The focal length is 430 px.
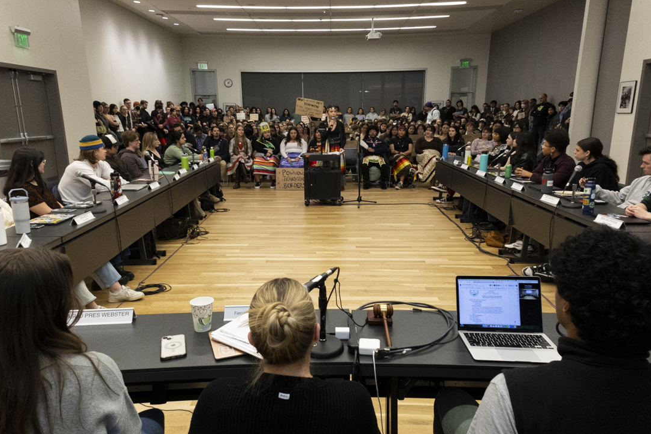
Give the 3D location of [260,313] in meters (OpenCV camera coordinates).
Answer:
(-0.16, 0.24, 1.04)

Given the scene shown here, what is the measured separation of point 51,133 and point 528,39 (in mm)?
11427

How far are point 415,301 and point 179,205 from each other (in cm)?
311

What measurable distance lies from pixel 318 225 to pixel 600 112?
4.97 meters

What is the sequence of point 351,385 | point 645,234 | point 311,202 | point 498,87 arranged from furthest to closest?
point 498,87, point 311,202, point 645,234, point 351,385

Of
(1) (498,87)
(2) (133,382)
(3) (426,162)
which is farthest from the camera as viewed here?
(1) (498,87)

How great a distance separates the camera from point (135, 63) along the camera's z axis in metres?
10.9

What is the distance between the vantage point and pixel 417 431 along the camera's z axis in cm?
199

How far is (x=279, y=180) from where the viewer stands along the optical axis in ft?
26.8

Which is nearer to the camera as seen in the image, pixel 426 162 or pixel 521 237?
pixel 521 237

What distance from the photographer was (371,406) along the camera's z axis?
1067mm

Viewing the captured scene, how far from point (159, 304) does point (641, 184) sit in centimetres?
398

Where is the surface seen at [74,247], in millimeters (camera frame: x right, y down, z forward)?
(-1619, 199, 2749)

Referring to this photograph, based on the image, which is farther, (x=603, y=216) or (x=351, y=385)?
(x=603, y=216)

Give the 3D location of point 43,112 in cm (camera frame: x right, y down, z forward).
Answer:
(-431, -159, 651)

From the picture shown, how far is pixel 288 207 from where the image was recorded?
657 cm

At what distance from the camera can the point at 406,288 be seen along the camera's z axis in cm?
355

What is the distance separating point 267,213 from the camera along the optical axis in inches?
244

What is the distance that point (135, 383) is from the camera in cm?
148

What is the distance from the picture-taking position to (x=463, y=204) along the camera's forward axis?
598cm

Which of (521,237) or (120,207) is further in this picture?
(521,237)

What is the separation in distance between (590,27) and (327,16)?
248 inches

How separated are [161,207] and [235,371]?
3409 millimetres
